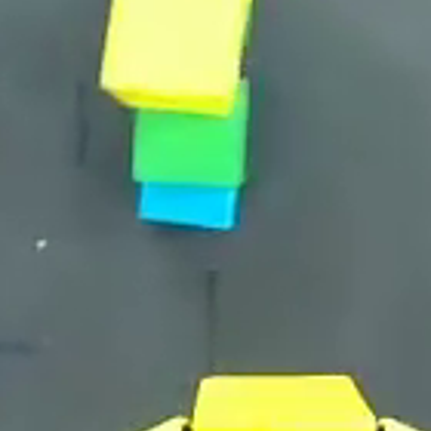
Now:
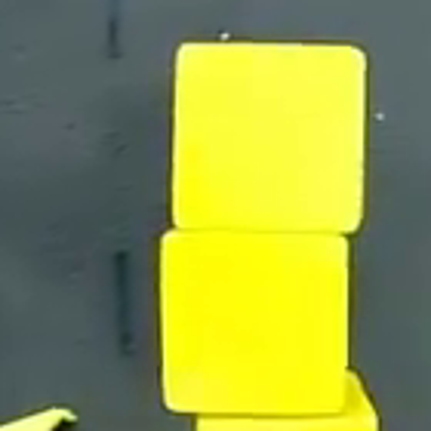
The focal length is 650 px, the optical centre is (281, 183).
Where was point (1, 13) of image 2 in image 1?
out of view
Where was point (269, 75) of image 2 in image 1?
out of view
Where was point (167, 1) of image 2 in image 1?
out of view
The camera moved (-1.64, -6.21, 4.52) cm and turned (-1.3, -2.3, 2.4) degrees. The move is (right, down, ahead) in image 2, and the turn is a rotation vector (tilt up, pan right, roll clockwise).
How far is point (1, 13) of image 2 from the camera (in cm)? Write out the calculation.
Match in image 1: out of view, so can't triangulate
Depth ≈ 19.1 cm
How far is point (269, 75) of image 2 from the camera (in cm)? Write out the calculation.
Match in image 1: out of view, so can't triangulate
Depth ≈ 10.3 cm
